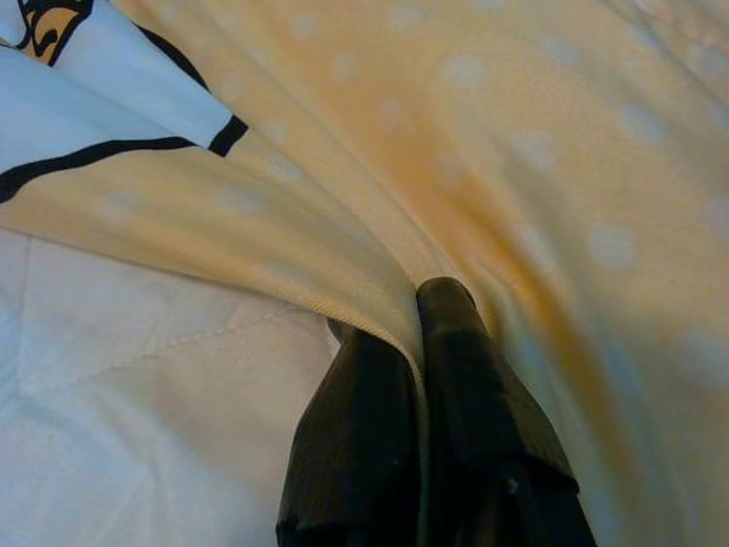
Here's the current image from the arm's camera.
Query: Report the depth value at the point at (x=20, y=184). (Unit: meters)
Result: 0.100m
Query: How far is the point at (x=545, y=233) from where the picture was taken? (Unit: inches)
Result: 3.7in
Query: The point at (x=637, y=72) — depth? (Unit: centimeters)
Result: 10.0cm
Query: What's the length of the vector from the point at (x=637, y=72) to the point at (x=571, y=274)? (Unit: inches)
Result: 1.9in
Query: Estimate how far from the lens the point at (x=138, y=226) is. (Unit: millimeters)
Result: 95mm
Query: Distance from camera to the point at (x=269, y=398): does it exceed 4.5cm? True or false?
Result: true
